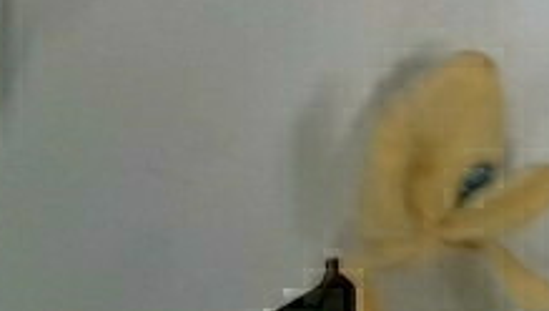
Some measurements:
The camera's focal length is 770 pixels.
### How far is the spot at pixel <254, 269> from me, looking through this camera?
27.3 centimetres.

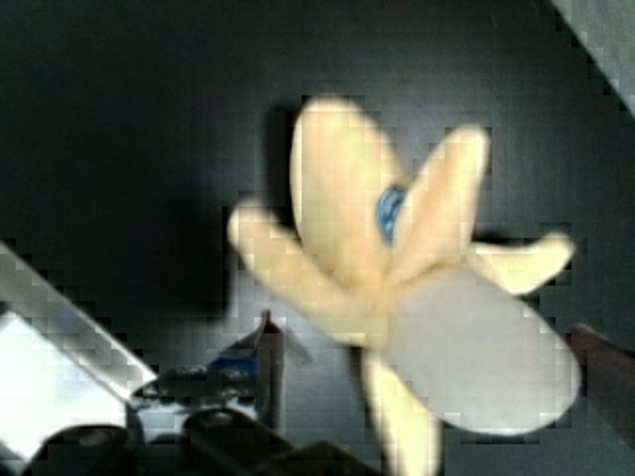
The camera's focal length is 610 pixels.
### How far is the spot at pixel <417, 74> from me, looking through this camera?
31.0 centimetres.

